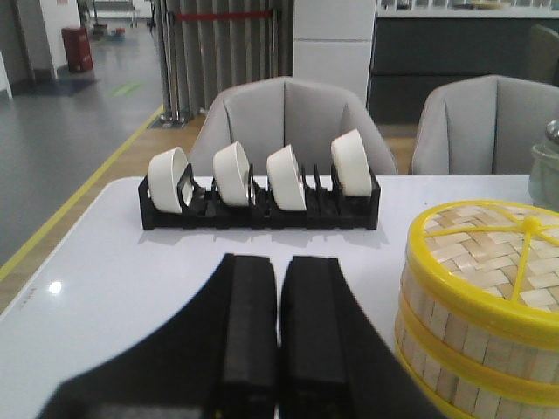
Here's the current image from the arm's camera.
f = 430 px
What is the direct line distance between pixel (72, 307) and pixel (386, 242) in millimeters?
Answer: around 469 millimeters
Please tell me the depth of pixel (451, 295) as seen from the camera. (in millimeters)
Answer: around 379 millimeters
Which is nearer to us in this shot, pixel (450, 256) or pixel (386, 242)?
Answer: pixel (450, 256)
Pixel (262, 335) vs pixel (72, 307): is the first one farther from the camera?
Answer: no
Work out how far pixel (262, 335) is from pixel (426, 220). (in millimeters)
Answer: around 429 millimeters
